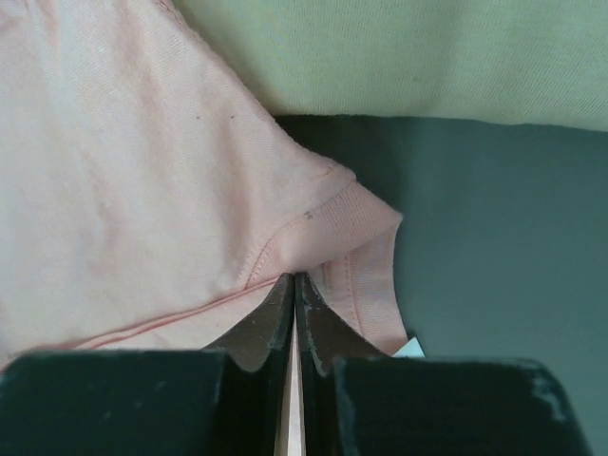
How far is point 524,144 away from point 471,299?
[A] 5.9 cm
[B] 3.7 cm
A
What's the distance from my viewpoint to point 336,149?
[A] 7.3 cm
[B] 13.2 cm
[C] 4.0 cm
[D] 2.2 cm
B
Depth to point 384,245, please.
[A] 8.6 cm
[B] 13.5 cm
B
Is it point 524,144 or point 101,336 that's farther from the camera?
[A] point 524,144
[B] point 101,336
B
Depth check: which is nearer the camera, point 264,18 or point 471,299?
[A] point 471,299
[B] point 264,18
B
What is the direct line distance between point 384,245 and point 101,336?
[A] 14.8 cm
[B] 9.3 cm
A
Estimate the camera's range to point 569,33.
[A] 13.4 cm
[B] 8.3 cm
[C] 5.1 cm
B
